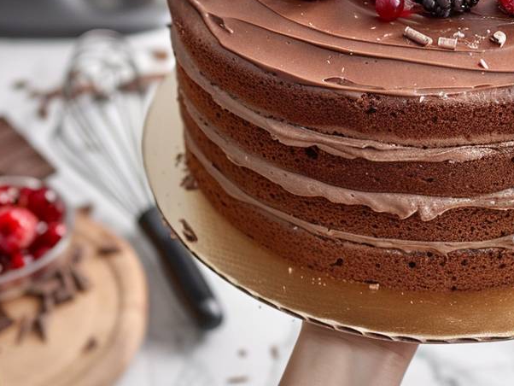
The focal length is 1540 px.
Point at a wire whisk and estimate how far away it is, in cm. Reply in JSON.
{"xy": [120, 154], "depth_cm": 111.5}
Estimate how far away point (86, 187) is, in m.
1.083
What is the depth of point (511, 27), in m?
0.828
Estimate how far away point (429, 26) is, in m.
0.829
